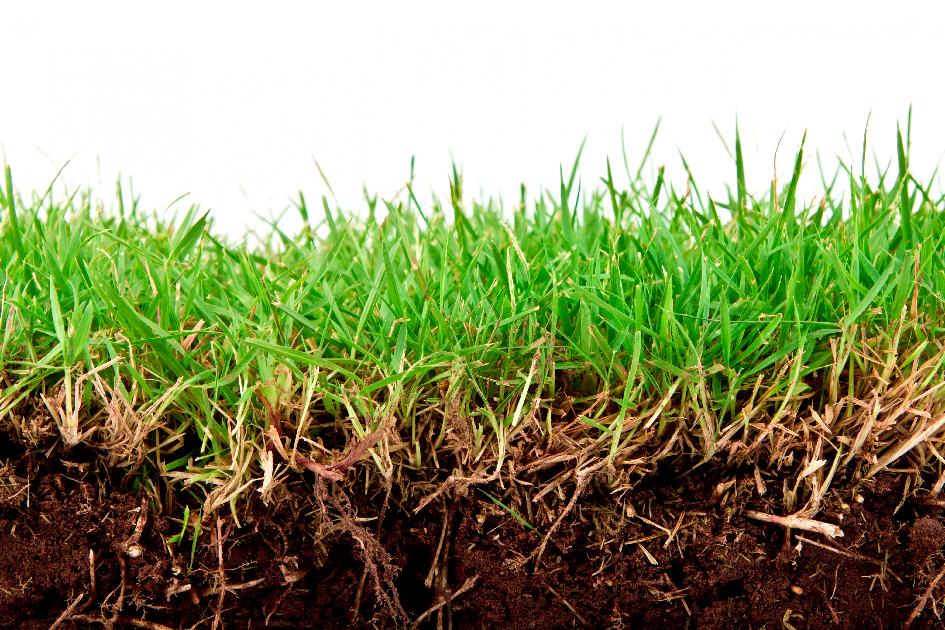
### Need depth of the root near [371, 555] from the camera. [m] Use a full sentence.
The camera sees the root near [371, 555] at a depth of 0.250 m.

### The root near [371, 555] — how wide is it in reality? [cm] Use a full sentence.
The estimated width of the root near [371, 555] is 0.5 cm.

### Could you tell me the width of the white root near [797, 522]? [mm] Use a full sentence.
The physical width of the white root near [797, 522] comes out to 3 mm.

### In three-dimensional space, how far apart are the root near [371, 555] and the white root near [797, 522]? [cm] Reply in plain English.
Straight-line distance, the root near [371, 555] to the white root near [797, 522]: 9.2 cm.

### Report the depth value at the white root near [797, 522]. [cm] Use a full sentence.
From the viewpoint of this photo, the white root near [797, 522] is 25.1 cm away.

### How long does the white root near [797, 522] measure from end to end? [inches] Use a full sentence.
The actual length of the white root near [797, 522] is close to 0.9 in.

